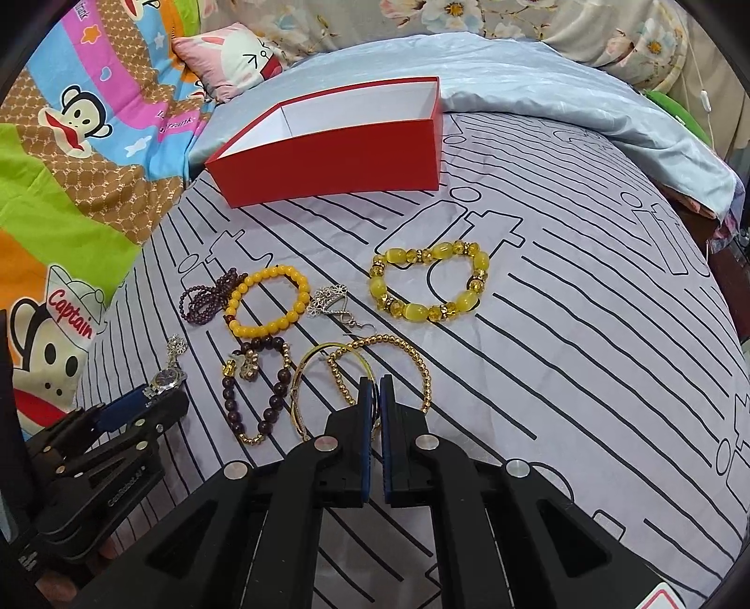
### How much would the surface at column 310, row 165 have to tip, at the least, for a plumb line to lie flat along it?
approximately 0 deg

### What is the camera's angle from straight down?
approximately 36 deg

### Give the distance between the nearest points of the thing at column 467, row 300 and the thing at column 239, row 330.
approximately 41 millimeters

